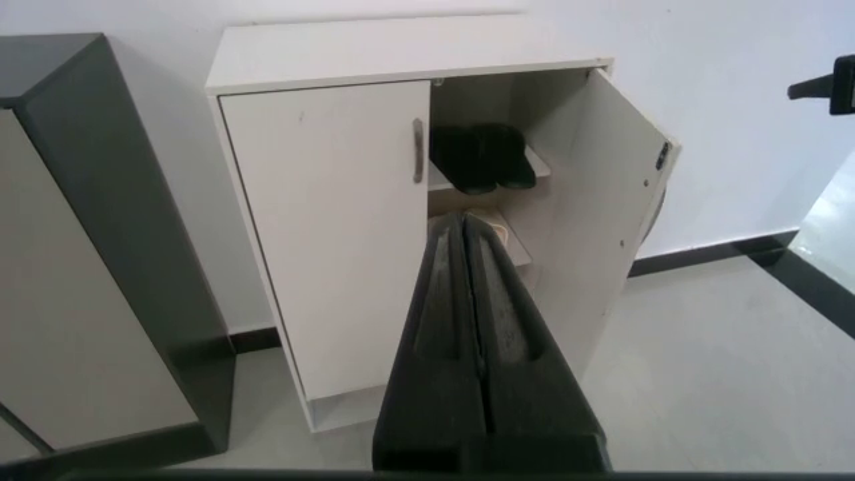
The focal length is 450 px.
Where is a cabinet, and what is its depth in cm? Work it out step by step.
Location: (401, 54)
Opposite edges: (250, 234), (676, 143)
Span in pixels = √((676 - 250)² + (234 - 143)²) = 436 px
Real span ≈ 50.7 cm
Depth = focal length × real span / span in pixels = 450 × 50.7 / 436 = 52.3 cm
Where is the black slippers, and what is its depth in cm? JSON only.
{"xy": [484, 155], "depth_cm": 70.5}
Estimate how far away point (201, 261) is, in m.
0.894
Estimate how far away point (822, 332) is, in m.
1.177
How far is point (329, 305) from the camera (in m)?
0.691
